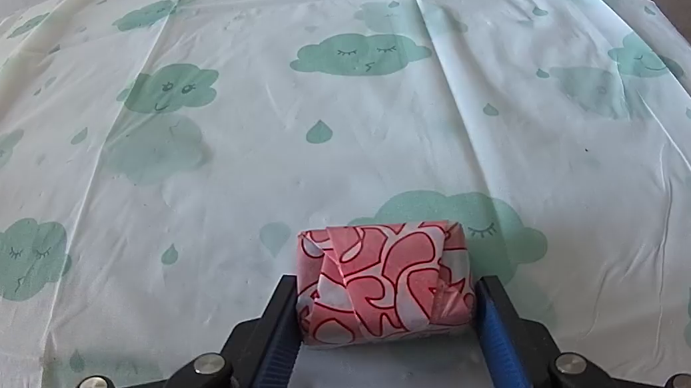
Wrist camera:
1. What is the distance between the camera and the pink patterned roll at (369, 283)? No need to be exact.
105 millimetres
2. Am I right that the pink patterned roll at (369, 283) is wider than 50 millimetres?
Nope
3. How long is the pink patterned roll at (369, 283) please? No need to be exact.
46 millimetres
